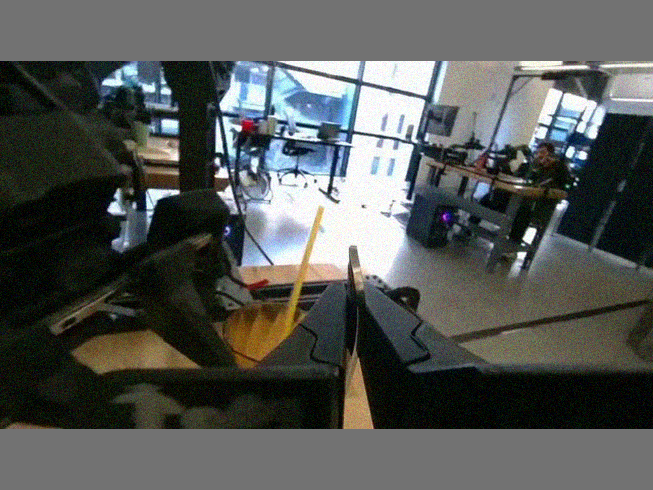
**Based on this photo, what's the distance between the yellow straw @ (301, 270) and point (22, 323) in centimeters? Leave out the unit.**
23

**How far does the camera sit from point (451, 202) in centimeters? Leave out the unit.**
337

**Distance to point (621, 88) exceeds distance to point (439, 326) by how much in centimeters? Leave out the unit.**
170

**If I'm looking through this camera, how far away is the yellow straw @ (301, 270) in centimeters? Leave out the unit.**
34

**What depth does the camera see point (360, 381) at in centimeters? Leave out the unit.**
48

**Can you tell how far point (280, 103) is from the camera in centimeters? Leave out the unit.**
442

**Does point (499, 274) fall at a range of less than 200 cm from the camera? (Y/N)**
N

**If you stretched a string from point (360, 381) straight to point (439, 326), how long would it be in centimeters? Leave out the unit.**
190

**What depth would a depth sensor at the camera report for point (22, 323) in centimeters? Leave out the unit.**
13

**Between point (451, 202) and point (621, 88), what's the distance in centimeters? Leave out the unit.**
269

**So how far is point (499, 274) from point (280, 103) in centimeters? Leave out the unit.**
337

